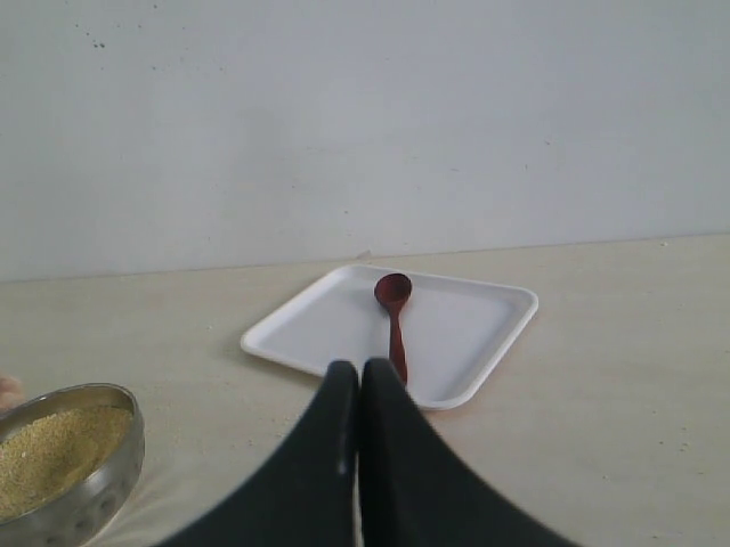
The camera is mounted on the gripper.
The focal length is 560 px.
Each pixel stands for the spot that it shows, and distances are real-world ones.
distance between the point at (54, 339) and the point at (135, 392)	0.211 m
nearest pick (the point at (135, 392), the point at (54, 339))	the point at (135, 392)
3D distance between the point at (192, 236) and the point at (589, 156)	0.511 m
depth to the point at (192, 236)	0.772 m
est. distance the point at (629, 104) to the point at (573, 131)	0.057 m
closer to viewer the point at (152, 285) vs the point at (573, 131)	the point at (573, 131)
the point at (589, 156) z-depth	0.608 m
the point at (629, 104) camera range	0.574 m
